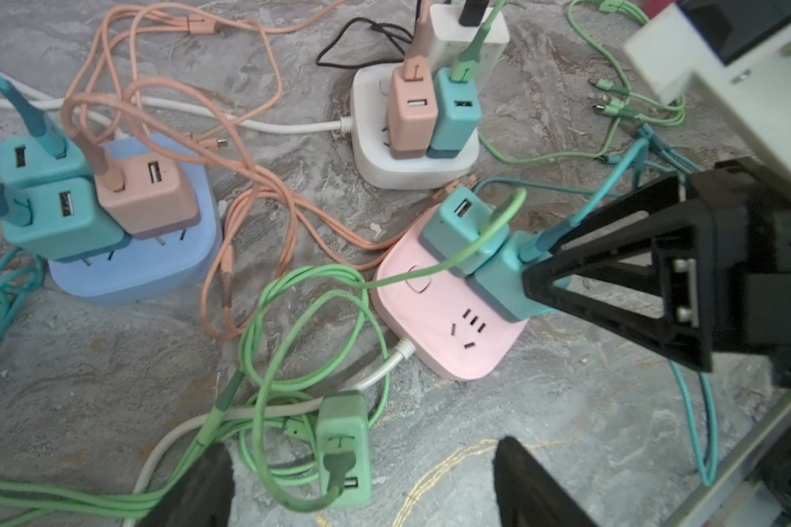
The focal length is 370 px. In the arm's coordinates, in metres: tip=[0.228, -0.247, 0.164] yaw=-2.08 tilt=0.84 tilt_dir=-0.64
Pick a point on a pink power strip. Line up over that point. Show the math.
Pink power strip: pixel (435, 312)
Going straight down, the gripper lands at: (333, 430)
Error right in the image ≈ 0.069 m
Error up in the image ≈ 0.063 m
Image right, in the arm's axes = (cos(yaw), sin(yaw)) = (cos(-2.08), sin(-2.08)) = (-0.487, -0.873)
Image up, in the arm's axes = (-sin(yaw), cos(yaw)) = (0.873, -0.487)
Move = error right * image right + error up * image up = 0.069 * (-0.487, -0.873) + 0.063 * (0.873, -0.487) = (0.021, -0.091) m
Target = tip + move = (0.228, -0.247) + (0.021, -0.091) = (0.249, -0.338) m
Distance to move = sqrt(0.021^2 + (-0.091)^2) = 0.093 m
Lined up already (within 0.02 m)? 0.093 >= 0.02, so no
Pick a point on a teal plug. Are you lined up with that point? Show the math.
Teal plug: pixel (460, 113)
Going straight down, the gripper lands at: (333, 430)
Error right in the image ≈ 0.079 m
Error up in the image ≈ 0.173 m
Image right, in the arm's axes = (cos(yaw), sin(yaw)) = (cos(-2.08), sin(-2.08)) = (-0.487, -0.873)
Image up, in the arm's axes = (-sin(yaw), cos(yaw)) = (0.873, -0.487)
Move = error right * image right + error up * image up = 0.079 * (-0.487, -0.873) + 0.173 * (0.873, -0.487) = (0.113, -0.153) m
Target = tip + move = (0.228, -0.247) + (0.113, -0.153) = (0.341, -0.400) m
Distance to move = sqrt(0.113^2 + (-0.153)^2) = 0.190 m
Lined up (within 0.02 m)? 0.190 >= 0.02, so no
